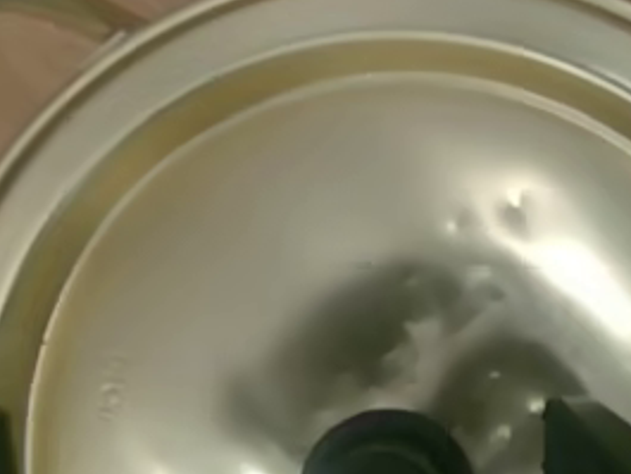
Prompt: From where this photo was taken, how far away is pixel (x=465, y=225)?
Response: 5.9 inches

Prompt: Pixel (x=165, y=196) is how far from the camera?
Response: 6.4 inches

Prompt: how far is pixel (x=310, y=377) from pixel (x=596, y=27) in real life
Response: 2.9 inches

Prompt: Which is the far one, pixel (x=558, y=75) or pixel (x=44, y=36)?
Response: pixel (x=44, y=36)

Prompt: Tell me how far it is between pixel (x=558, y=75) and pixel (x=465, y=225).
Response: 1.1 inches

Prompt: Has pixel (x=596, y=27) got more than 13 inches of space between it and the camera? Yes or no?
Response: no

